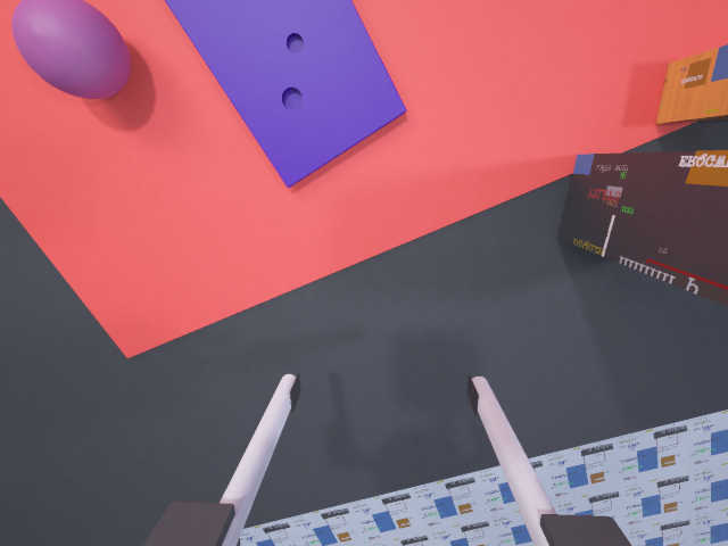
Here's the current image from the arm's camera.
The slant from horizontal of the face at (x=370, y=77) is 0°.
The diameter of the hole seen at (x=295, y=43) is 0.01 metres.
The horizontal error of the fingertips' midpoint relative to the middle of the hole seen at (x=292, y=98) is 0.14 metres.
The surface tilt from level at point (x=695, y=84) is 90°.
